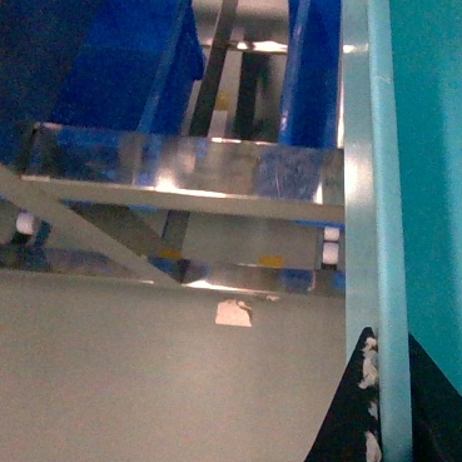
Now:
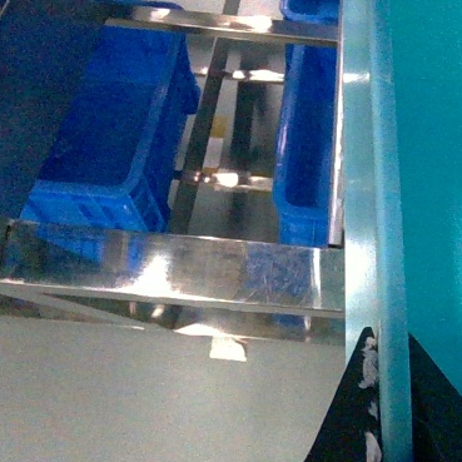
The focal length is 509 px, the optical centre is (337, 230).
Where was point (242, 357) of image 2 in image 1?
[247, 323]
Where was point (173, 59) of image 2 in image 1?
[180, 21]
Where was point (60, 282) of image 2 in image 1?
[82, 180]
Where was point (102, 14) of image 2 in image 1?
out of view
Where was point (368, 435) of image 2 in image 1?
on the gripper
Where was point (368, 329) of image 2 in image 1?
on the gripper
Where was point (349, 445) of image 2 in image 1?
on the gripper
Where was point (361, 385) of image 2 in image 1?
on the gripper
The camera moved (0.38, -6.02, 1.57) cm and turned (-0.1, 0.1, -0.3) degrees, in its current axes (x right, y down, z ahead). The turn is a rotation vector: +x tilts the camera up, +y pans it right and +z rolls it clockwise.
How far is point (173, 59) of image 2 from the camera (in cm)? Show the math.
Match in image 1: (180, 21)
Lens distortion: small
With the camera's turn undone = (180, 21) rotated by (0.1, -0.1, 0.3) degrees = (180, 19)
Shift in y = 19 - 59 = -40 px
Pixels from centre = 19 - 230 = -211 px
Depth = (focal length * move down - pixels from centre * move ahead) / shift = (509 * (-6.02) - (-211) * 1.57) / (-40) = (-3064.18 - (-331.27)) / (-40) = -2732.91 / (-40) = 68.3 cm
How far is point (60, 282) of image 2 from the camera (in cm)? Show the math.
Match in image 1: (82, 180)
Lens distortion: small
With the camera's turn undone = (82, 180) rotated by (0.1, -0.1, 0.3) degrees = (81, 178)
Shift in y = 178 - 282 = -104 px
Pixels from centre = 178 - 230 = -52 px
Depth = (focal length * move down - pixels from centre * move ahead) / shift = (509 * (-6.02) - (-52) * 1.57) / (-104) = (-3064.18 - (-81.64)) / (-104) = -2982.54 / (-104) = 28.7 cm
